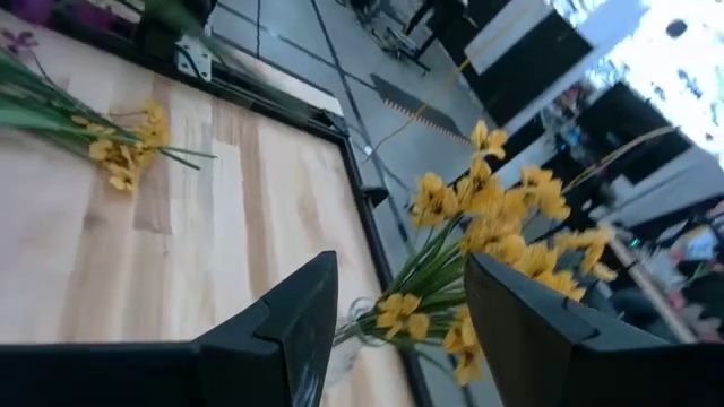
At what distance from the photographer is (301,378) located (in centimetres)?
6.8

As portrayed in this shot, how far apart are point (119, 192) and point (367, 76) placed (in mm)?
3883

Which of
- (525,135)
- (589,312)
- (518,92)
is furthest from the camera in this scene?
(518,92)

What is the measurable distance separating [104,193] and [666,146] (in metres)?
3.447

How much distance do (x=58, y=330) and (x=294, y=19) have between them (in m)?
4.007

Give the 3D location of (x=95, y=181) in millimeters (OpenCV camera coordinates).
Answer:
(-298, -28, 401)

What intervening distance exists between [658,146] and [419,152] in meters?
1.906

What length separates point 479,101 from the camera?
19.144 ft

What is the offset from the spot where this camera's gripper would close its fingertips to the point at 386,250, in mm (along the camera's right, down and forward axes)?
(26, 58, 541)

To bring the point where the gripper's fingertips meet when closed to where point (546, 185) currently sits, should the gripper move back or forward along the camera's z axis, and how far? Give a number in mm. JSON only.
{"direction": "forward", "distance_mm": 163}

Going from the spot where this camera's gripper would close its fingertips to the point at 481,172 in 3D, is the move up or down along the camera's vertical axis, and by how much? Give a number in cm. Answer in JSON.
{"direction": "up", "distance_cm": 4.0}

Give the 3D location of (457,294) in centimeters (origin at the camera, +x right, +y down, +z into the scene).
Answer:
(6.6, 6.3, 26.4)

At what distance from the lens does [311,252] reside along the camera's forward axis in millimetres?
554

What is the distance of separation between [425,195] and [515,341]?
0.190 metres

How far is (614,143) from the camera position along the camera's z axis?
2.906 m

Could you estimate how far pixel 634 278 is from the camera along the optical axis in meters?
2.661

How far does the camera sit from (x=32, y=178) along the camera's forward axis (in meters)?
0.362

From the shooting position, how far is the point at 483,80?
5.730 metres

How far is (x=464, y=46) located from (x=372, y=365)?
5.982 meters

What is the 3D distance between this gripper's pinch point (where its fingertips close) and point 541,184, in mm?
204

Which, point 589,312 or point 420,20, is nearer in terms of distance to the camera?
point 589,312

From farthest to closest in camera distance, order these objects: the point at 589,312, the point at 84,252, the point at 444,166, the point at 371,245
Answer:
the point at 444,166
the point at 371,245
the point at 84,252
the point at 589,312

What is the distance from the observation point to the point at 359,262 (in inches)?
24.10

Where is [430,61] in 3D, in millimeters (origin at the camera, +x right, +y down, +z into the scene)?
(1040, -2338, 5884)

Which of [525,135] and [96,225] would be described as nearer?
[96,225]

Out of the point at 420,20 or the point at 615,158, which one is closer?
the point at 615,158

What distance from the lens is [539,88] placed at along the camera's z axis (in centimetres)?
529.4
